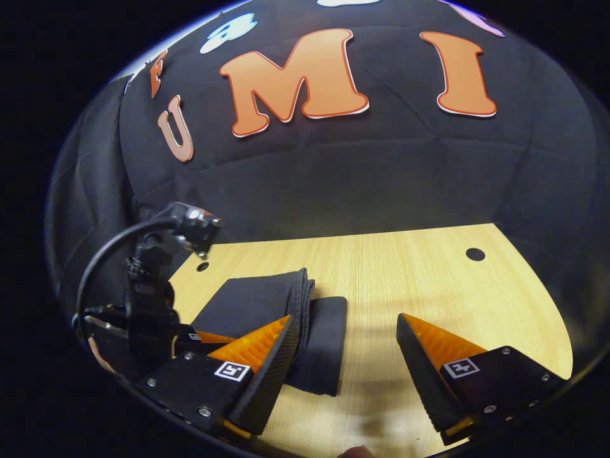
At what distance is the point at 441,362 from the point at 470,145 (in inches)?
21.33

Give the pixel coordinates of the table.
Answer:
(417, 280)

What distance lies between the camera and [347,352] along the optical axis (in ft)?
0.977

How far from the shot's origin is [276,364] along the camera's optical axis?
3.63 inches

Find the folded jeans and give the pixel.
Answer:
[270, 306]

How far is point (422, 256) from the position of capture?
1.507 feet

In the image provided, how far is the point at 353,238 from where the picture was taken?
60.5 cm

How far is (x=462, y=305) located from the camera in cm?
29.8

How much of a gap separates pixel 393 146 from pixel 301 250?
406 millimetres

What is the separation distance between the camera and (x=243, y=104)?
0.430 meters

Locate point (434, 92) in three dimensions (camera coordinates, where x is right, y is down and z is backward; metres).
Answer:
(0.268, -0.360, -0.290)

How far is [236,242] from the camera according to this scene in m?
0.770

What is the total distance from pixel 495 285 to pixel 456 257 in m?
0.143

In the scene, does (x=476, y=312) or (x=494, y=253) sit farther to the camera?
(x=494, y=253)

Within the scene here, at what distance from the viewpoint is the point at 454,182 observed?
0.423 m

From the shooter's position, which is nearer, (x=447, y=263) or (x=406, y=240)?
(x=447, y=263)

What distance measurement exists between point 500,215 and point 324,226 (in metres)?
0.597

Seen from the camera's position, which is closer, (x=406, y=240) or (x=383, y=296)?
(x=383, y=296)

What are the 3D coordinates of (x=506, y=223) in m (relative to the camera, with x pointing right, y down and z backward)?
(0.662, -0.028, -0.428)
